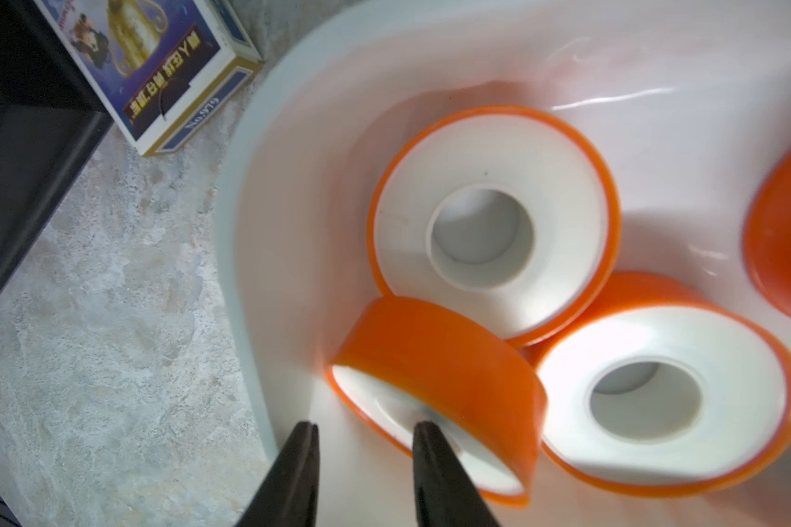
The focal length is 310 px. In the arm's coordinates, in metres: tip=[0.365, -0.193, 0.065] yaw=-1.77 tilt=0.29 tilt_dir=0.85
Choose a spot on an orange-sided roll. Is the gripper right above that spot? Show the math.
Orange-sided roll: at (676, 392)
Where the gripper would land: (395, 332)
Offset right in the picture ≈ 0.101 m
Offset up in the picture ≈ 0.003 m
Picture right, in the arm's axes = (cos(yaw), sin(yaw)) = (cos(-1.77), sin(-1.77)) = (-0.198, -0.980)
Picture up, in the arm's axes = (-sin(yaw), cos(yaw)) = (0.980, -0.198)
Move = offset right × picture right + offset up × picture up = 0.101 × (-0.198, -0.980) + 0.003 × (0.980, -0.198) = (-0.017, -0.100) m
New position = tip + move = (0.365, -0.193) + (-0.017, -0.100) = (0.348, -0.293) m
Distance to move = √((-0.017)² + (-0.100)²) = 0.101 m
Lined up (within 0.02 m)? 0.101 ≥ 0.02, so no
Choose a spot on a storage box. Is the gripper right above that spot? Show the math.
Storage box: at (154, 37)
Where the gripper would land: (395, 332)
Offset right in the picture ≈ -0.087 m
Offset up in the picture ≈ 0.114 m
Picture right, in the arm's axes = (cos(yaw), sin(yaw)) = (cos(-1.77), sin(-1.77)) = (-0.198, -0.980)
Picture up, in the arm's axes = (-sin(yaw), cos(yaw)) = (0.980, -0.198)
Move = offset right × picture right + offset up × picture up = -0.087 × (-0.198, -0.980) + 0.114 × (0.980, -0.198) = (0.129, 0.063) m
New position = tip + move = (0.365, -0.193) + (0.129, 0.063) = (0.494, -0.130) m
Distance to move = √(0.129² + 0.063²) = 0.144 m
Lined up (within 0.02 m)? 0.144 ≥ 0.02, so no
